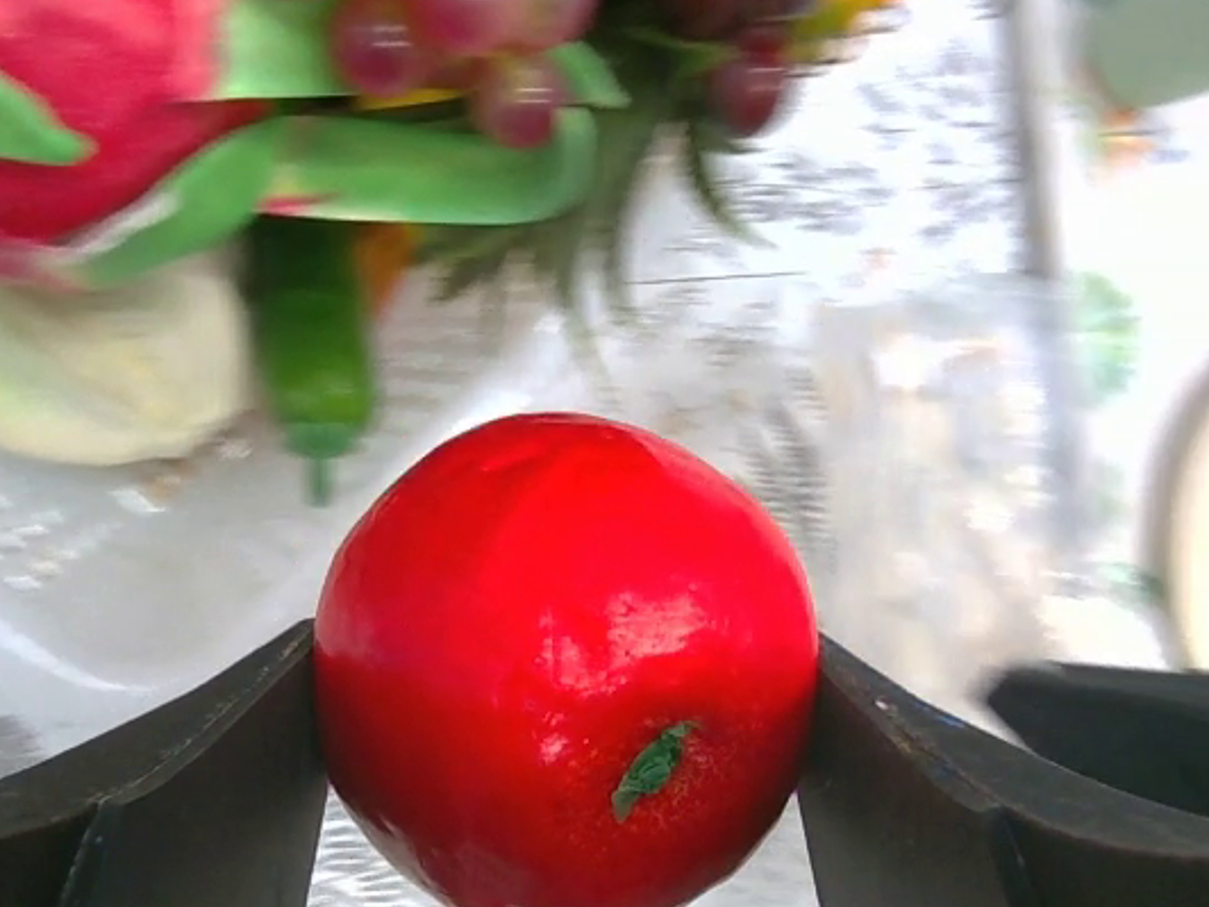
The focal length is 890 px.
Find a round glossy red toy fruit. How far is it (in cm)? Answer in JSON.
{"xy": [567, 621], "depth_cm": 10.4}
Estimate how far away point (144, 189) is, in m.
0.155
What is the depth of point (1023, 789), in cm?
8.0
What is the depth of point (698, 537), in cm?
11.2
